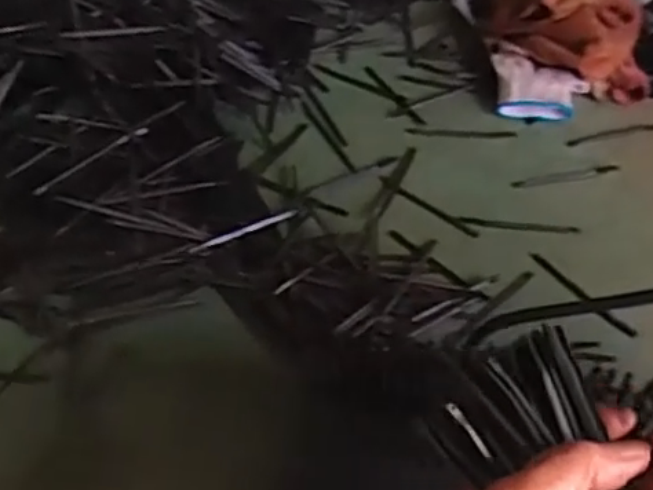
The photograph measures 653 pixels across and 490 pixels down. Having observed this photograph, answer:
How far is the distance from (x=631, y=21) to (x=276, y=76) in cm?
35.8

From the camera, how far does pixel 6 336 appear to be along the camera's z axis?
23.31 inches

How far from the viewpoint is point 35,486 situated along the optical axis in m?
0.529

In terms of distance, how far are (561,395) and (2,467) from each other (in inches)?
15.56

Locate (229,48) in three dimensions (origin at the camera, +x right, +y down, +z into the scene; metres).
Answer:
(-0.094, -0.190, 0.751)

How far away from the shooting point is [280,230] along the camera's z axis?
2.133ft

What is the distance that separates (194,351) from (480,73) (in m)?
0.418

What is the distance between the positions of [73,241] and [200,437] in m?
0.205

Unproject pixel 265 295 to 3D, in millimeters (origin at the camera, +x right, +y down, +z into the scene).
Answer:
(-48, 39, 605)

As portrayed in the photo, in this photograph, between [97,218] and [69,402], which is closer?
[69,402]

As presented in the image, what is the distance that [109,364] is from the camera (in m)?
0.577

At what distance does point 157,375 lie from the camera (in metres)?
0.568

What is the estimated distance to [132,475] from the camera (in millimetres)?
528

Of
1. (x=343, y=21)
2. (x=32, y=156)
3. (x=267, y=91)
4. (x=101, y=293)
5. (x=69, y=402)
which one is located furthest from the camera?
(x=343, y=21)

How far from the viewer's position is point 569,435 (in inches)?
12.26

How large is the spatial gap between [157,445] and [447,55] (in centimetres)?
50.2

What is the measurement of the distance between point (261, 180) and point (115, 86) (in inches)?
6.34

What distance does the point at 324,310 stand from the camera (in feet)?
1.926

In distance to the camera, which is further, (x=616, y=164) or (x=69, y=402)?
(x=616, y=164)

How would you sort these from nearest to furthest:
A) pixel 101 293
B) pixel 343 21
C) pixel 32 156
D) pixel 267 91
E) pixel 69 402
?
pixel 69 402, pixel 101 293, pixel 32 156, pixel 267 91, pixel 343 21

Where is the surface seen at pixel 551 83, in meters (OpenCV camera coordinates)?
(0.226, -0.162, 0.764)

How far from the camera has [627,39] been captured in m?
0.764

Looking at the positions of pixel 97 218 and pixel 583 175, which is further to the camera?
pixel 583 175
